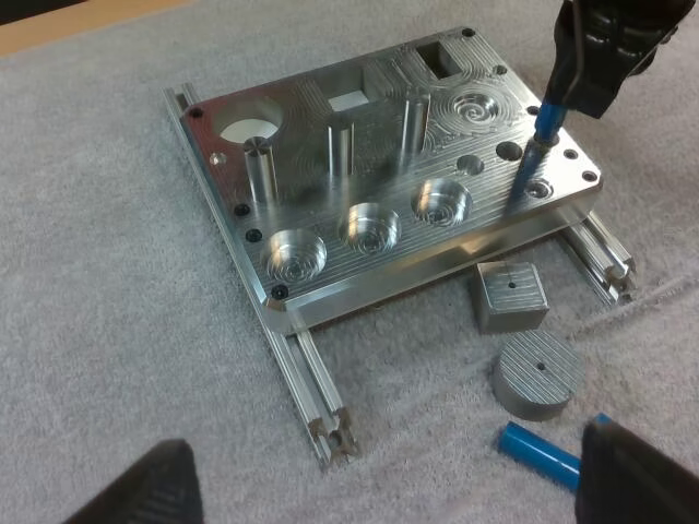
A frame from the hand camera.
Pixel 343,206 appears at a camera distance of 41.2 cm.
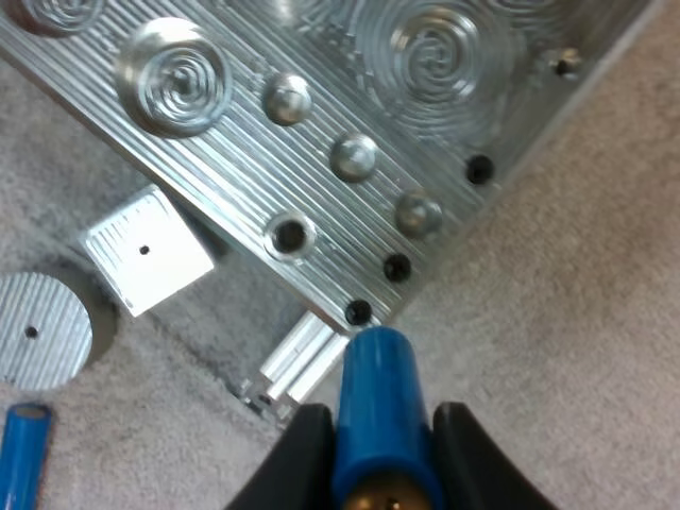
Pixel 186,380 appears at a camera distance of 29.2 cm.
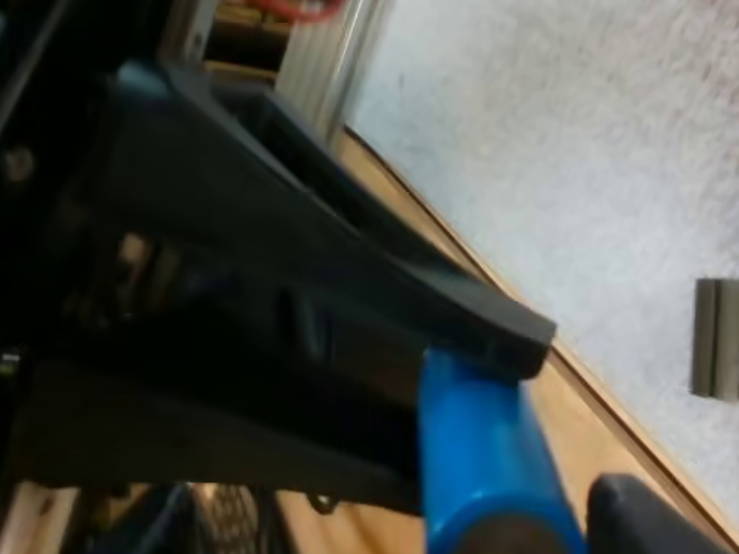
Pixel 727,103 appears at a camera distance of 34.8 cm.
